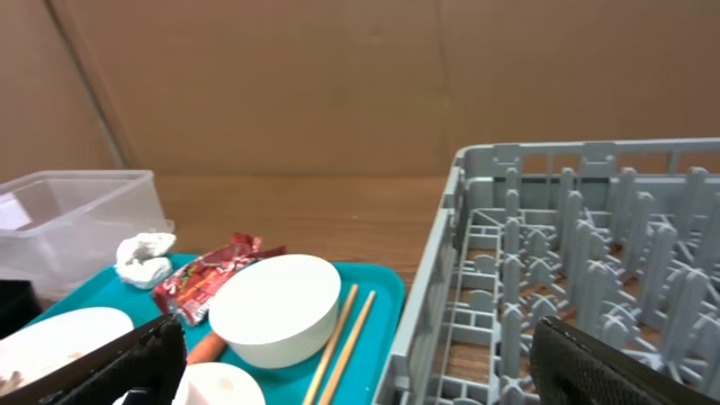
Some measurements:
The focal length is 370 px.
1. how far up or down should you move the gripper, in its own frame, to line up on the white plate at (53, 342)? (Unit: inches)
down by 8.8
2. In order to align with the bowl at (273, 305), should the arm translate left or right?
left
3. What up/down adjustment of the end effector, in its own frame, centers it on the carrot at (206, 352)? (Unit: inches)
down by 7.3
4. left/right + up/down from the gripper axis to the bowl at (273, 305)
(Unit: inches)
left by 3.1, down by 6.1
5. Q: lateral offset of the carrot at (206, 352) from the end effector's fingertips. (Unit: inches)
left by 5.3
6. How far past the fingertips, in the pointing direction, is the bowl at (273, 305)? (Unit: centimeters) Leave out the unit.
19.4
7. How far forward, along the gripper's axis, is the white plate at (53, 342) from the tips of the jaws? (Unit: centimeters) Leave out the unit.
21.0
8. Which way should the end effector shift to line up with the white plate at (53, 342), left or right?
left
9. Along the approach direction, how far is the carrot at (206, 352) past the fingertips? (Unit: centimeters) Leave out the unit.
16.4
